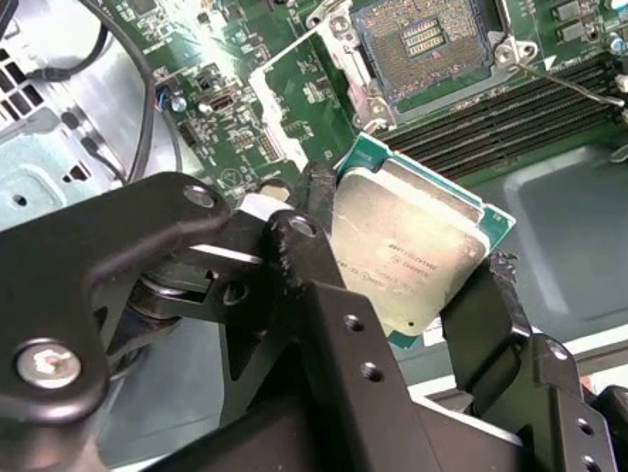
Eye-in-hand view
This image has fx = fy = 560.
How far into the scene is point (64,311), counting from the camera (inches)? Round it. About 3 in.
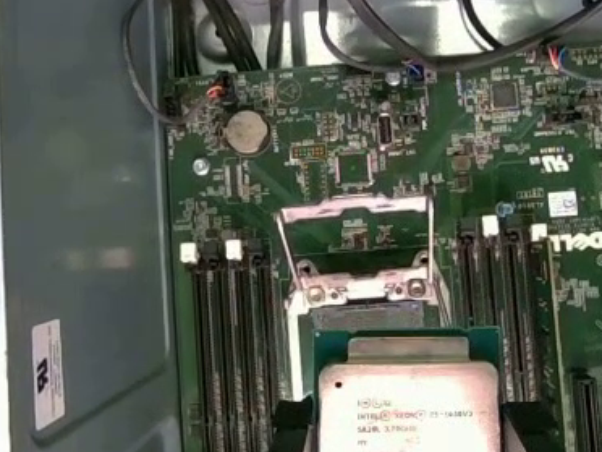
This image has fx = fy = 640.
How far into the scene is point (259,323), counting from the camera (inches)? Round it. About 12 in.
